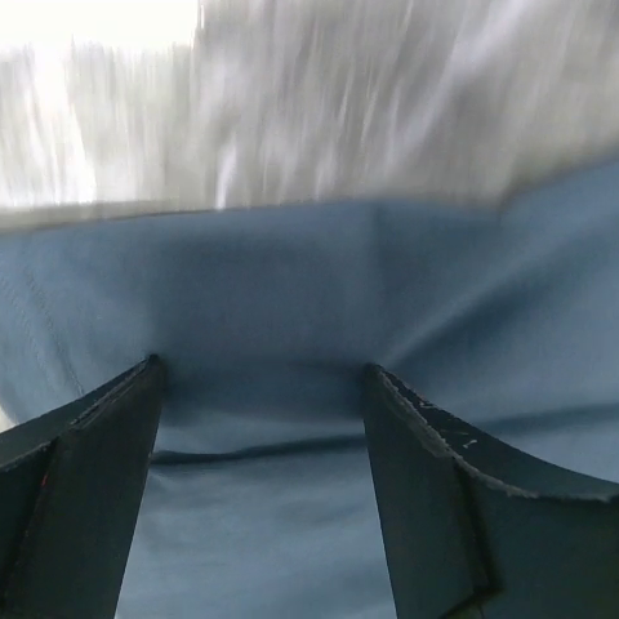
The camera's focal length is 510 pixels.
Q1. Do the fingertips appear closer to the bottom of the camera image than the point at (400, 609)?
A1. no

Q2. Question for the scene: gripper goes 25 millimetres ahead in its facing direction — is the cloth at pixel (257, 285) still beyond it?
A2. no

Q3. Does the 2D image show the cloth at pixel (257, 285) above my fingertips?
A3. yes

